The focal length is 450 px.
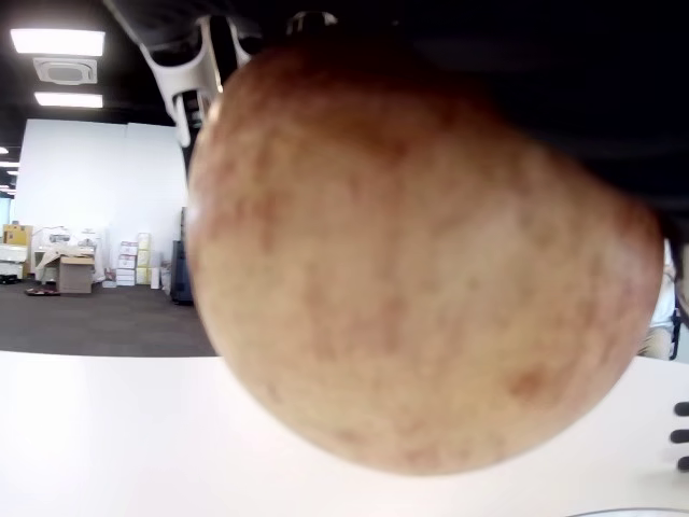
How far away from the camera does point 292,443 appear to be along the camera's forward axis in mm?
340

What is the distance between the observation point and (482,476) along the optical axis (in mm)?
281

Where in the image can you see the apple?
(420, 260)
